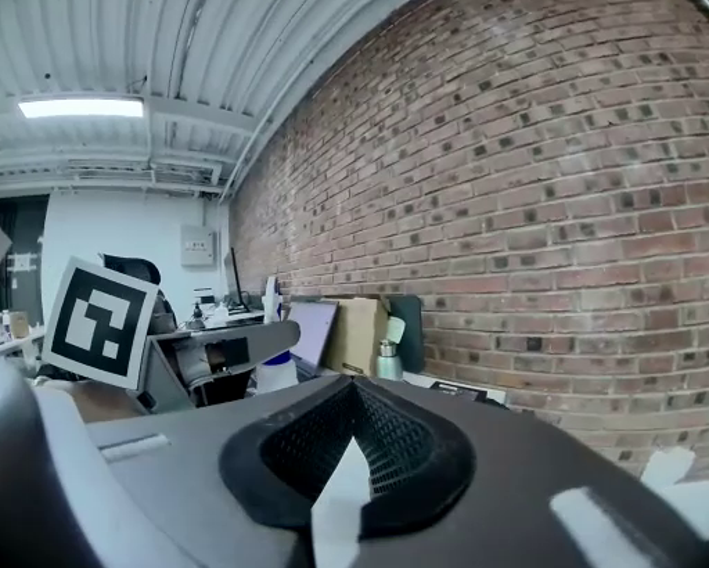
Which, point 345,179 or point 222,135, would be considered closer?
point 345,179

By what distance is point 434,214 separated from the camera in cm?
65.3

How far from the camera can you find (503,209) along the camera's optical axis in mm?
496

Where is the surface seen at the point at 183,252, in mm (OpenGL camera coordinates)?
(-2398, 399, -2456)

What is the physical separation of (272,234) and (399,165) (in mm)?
1244

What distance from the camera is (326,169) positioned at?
41.51 inches

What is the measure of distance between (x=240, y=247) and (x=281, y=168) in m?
1.336

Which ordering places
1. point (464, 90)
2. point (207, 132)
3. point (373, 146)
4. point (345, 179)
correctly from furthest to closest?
point (207, 132) > point (345, 179) > point (373, 146) > point (464, 90)

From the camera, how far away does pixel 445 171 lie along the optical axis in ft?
1.981

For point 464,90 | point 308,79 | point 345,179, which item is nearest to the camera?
point 464,90

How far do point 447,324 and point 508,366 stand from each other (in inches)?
8.84

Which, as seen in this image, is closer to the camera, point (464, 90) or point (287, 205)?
point (464, 90)

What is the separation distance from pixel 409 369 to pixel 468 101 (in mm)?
878

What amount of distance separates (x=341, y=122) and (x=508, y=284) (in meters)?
1.087

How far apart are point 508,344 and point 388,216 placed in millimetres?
600

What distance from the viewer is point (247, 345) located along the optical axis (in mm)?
143

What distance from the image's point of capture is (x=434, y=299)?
26.80 inches

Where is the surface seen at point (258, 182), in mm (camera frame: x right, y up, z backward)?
(-979, 1017, -1874)

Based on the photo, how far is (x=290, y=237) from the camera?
1.397m

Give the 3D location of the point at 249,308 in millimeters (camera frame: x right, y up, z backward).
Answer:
(-815, -197, -1549)

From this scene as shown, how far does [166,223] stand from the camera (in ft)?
7.594

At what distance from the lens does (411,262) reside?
732 millimetres
